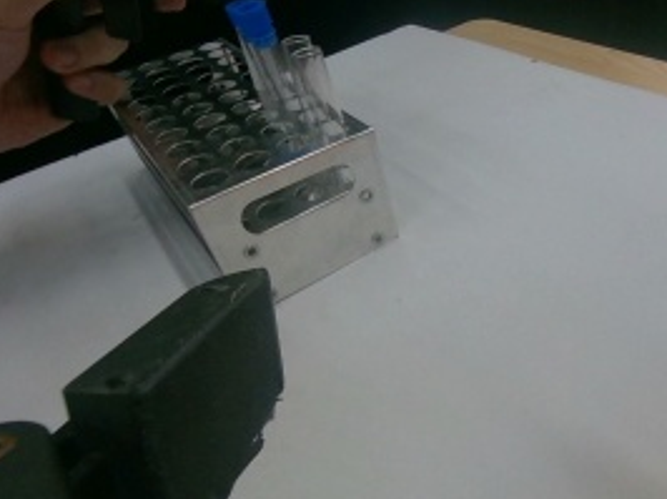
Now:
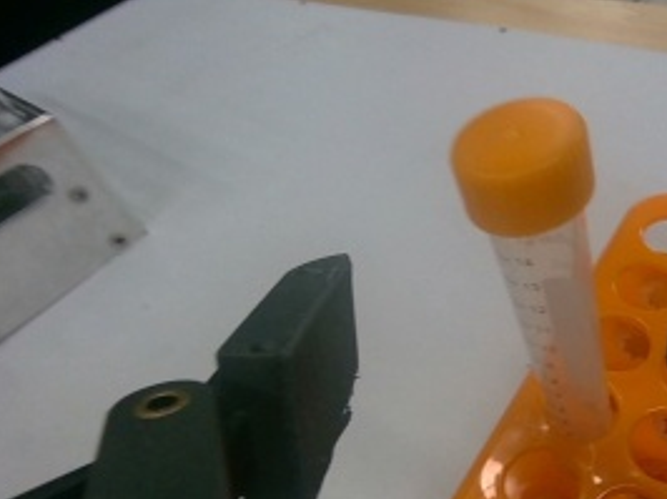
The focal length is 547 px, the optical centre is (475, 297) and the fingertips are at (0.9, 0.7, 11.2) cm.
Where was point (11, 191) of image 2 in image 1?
[326, 184]
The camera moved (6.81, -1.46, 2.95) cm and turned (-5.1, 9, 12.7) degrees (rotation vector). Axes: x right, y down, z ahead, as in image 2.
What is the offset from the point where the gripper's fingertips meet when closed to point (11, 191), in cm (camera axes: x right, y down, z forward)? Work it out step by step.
Match in image 1: (326, 184)
Lens distortion: small
Without the rotation = (326, 184) rotated by (5.1, -9, -12.7) degrees = (196, 173)
Disparity in x = 196 - 11 = 185 px
Pixels from centre = 196 - 475 = -279 px
Depth = (focal length * move right - pixels from centre * move ahead) / disparity = (547 * 6.81 - (-279) * 2.95) / 185 = (3725.07 - (-823.05)) / 185 = 4548.12 / 185 = 24.6 cm
Right of the camera ≈ -21.1 cm
Down from the camera ≈ -4.8 cm
Offset = (right, down, depth) - fingertips = (-21.1, -4.8, 24.6) - (0.9, 0.7, 11.2) = (-22.0, -5.5, 13.4) cm
Between the fingers? no
